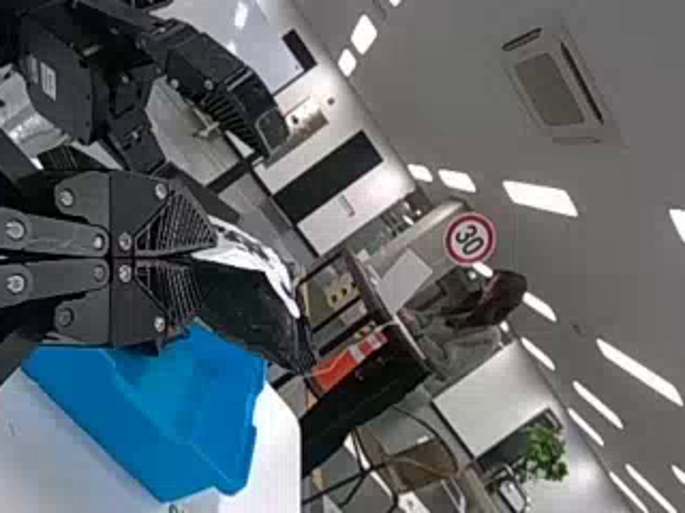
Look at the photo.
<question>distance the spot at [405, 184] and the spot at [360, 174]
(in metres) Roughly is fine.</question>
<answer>0.8 m</answer>
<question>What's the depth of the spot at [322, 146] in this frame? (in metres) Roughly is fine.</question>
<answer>7.0 m</answer>
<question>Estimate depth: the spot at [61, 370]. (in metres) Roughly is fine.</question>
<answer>0.4 m</answer>
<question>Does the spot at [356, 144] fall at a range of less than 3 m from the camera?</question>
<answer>No</answer>
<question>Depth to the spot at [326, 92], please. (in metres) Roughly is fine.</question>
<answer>6.9 m</answer>
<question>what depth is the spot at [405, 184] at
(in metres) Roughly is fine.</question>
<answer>7.3 m</answer>
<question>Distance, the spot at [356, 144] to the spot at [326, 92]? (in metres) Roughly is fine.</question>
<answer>0.9 m</answer>
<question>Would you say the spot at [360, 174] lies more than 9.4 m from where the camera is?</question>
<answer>No</answer>
